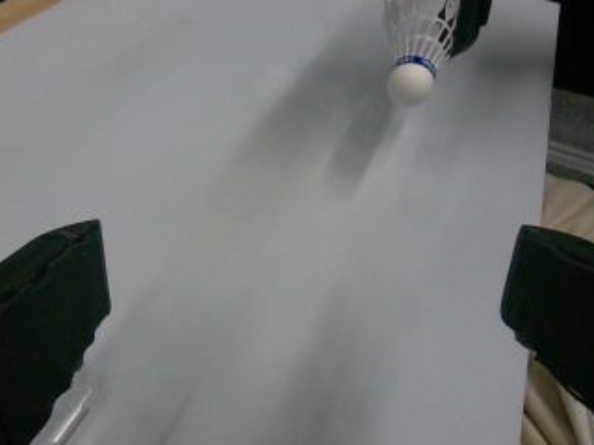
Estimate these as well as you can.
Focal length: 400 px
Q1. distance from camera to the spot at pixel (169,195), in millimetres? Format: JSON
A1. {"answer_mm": 265}

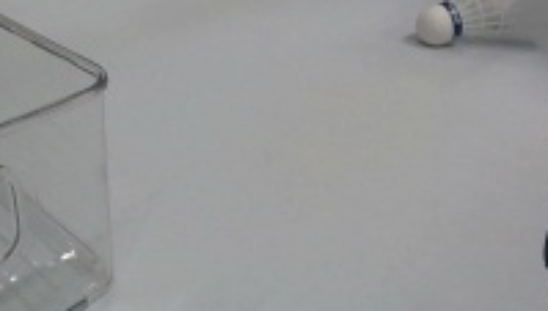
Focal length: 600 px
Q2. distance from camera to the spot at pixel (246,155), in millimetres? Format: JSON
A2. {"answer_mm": 275}

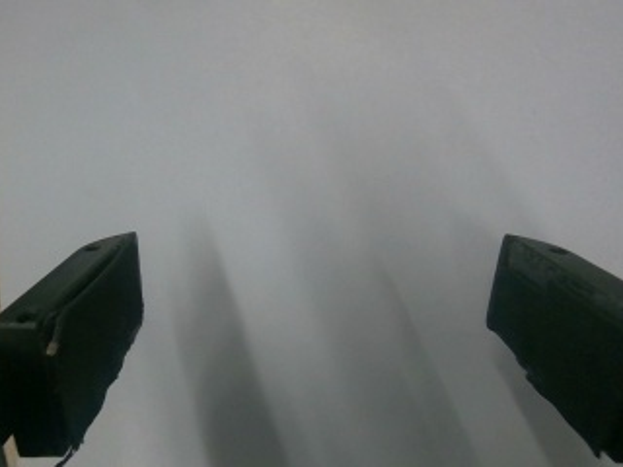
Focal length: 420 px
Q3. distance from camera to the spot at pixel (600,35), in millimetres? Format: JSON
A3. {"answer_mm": 172}

